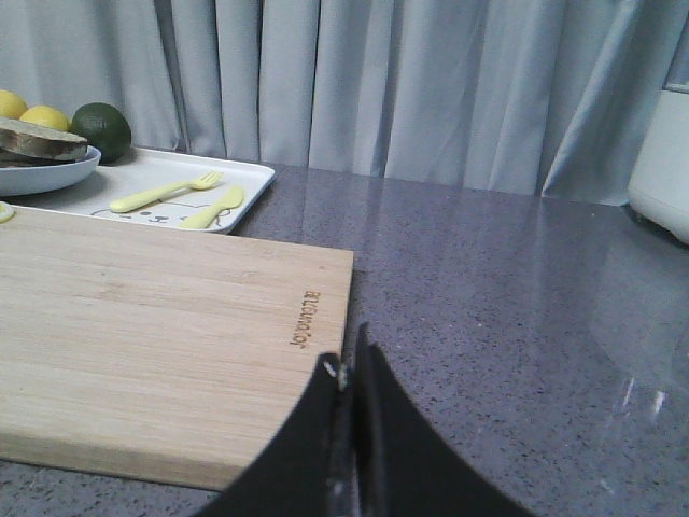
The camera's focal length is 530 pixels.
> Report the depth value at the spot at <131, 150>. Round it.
Maybe 27 inches.
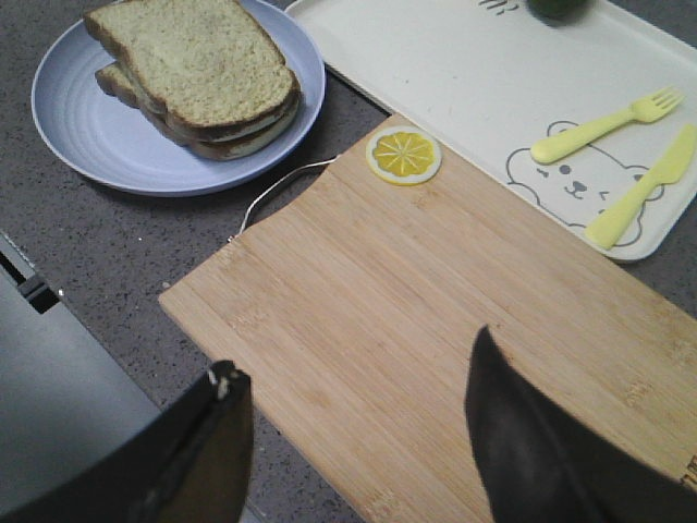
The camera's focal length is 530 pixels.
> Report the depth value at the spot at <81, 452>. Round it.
Maybe 43 inches.
